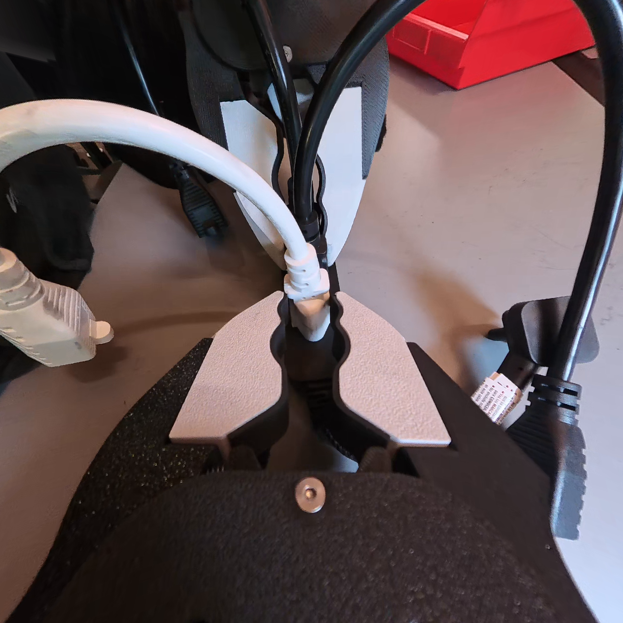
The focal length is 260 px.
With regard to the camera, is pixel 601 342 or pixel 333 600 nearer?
pixel 333 600

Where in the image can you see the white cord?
(168,141)

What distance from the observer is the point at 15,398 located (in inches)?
6.86

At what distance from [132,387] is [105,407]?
0.018m

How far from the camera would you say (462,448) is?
0.200 ft

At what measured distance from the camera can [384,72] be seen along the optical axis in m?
0.123

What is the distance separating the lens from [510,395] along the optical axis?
0.421 feet

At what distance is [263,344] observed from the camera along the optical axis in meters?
0.092

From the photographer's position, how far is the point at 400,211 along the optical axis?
236 millimetres

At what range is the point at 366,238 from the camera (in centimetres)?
22.4

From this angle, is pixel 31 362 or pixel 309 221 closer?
pixel 309 221

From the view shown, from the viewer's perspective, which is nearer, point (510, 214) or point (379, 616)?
point (379, 616)

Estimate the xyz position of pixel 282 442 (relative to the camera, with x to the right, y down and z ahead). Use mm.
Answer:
(-17, 75, 149)

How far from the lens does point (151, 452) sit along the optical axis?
6.0 centimetres

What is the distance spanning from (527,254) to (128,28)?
372mm

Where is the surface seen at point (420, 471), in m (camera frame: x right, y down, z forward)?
(0.024, 0.035, 0.057)

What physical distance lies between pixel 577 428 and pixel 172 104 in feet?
1.165

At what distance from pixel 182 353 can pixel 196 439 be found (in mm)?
135
